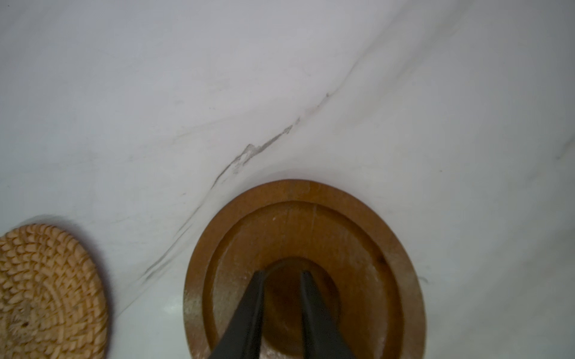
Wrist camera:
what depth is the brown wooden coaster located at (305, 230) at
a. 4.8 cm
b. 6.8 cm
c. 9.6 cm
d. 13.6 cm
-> c
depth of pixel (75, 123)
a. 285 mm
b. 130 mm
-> b
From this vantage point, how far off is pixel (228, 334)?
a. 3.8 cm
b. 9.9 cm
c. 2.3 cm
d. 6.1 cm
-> d
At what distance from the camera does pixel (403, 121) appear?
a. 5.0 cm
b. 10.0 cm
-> b
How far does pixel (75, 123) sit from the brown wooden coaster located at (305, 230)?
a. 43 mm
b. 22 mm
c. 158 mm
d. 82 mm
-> c
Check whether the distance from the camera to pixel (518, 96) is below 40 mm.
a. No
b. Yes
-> a
